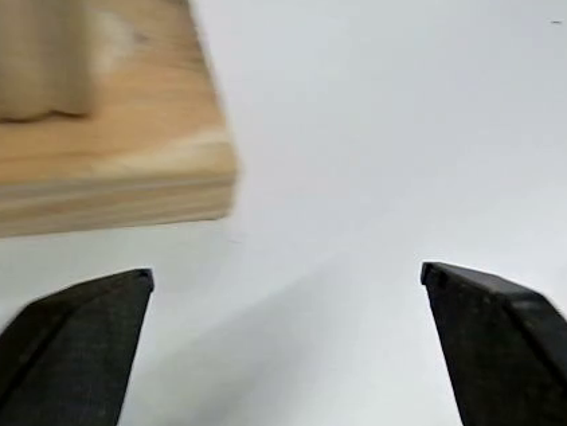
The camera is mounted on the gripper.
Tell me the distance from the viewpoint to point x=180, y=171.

Seen from the camera, point x=180, y=171 lies at a depth of 0.11 m.

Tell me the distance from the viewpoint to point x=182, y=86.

Seen from the camera, point x=182, y=86 lies at a depth of 0.12 m.

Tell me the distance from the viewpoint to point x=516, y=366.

Seen from the camera, point x=516, y=366 lies at a depth of 0.06 m.

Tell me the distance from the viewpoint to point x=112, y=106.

Seen from the camera, point x=112, y=106 lies at a depth of 0.12 m.

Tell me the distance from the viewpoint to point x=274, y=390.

Seen from the camera, point x=274, y=390 lies at a depth of 0.12 m.

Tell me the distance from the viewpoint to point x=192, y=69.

Seen from the camera, point x=192, y=69 lies at a depth of 0.13 m.

